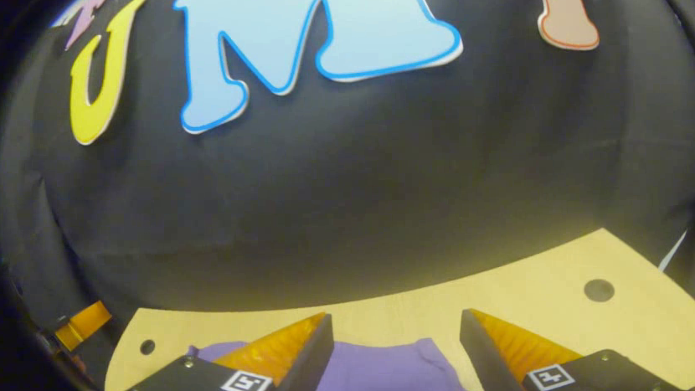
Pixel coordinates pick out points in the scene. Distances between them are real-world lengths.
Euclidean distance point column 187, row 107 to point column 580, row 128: 0.544 m
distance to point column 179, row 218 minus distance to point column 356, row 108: 0.085 m
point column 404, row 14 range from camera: 0.215 m
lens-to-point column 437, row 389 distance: 0.207 m
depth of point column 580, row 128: 0.263 m
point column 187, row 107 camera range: 0.291 m
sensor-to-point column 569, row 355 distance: 0.059 m
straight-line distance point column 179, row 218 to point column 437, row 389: 0.430 m
